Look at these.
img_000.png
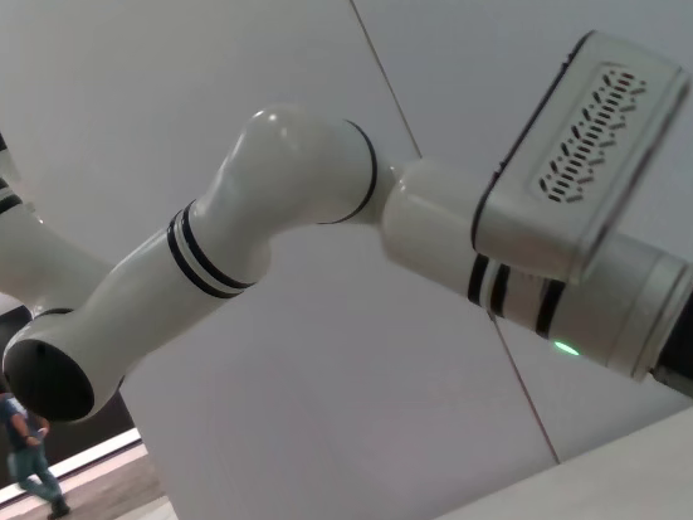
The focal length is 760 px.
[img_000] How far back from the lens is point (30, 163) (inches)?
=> 33.5 in
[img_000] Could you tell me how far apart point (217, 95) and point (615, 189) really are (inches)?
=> 23.4 in
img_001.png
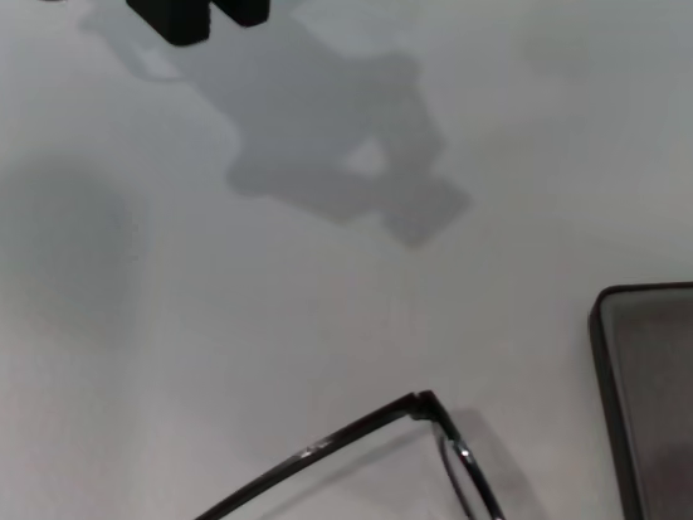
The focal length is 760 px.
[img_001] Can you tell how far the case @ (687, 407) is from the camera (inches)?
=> 10.0 in
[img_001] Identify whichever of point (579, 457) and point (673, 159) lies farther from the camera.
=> point (673, 159)
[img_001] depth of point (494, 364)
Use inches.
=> 10.5 in
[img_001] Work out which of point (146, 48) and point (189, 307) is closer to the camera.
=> point (189, 307)
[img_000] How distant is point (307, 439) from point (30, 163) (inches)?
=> 17.0 in
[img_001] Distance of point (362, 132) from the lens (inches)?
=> 12.1 in
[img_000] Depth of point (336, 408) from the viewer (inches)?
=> 33.2 in
